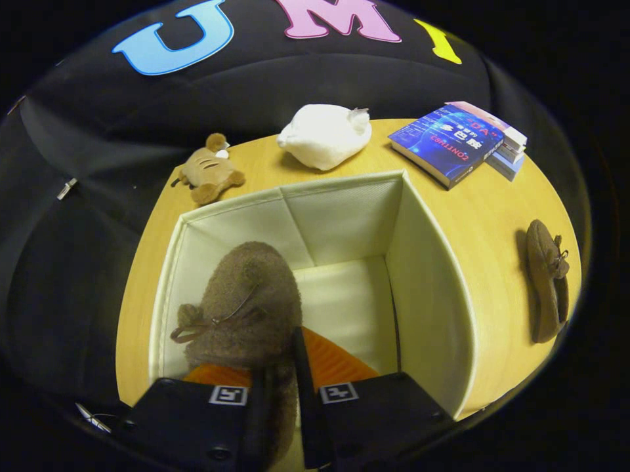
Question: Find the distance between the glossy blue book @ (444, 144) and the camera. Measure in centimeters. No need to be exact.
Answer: 33

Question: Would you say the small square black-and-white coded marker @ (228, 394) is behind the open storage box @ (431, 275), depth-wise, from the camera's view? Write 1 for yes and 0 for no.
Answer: 0

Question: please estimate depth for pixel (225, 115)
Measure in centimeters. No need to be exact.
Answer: 48

